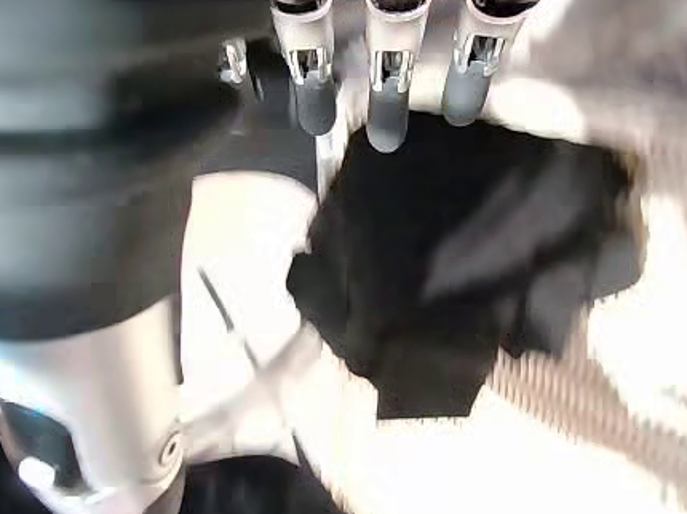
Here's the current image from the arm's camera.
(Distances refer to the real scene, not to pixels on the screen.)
pixel 87,481–pixel 135,289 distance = 4.1 cm
pixel 160,470–pixel 35,294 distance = 4.7 cm
pixel 16,455–pixel 480,470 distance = 36.6 cm
measured depth of pixel 480,470 = 38.7 cm
pixel 558,420 to pixel 16,455 depth separation = 24.4 cm
pixel 160,470 camera depth = 9.4 cm
pixel 87,481 z-depth = 8.6 cm
